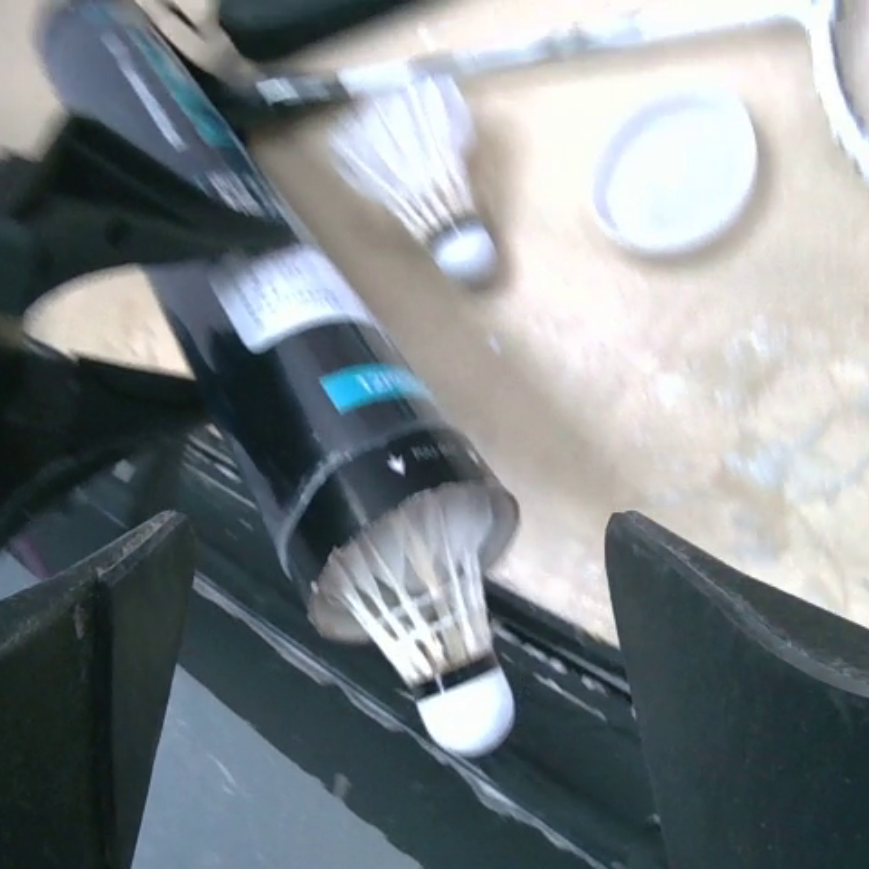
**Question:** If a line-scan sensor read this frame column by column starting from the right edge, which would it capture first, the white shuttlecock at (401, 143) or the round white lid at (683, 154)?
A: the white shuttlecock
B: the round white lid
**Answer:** B

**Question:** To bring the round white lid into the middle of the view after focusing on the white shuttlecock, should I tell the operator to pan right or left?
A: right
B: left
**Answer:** A

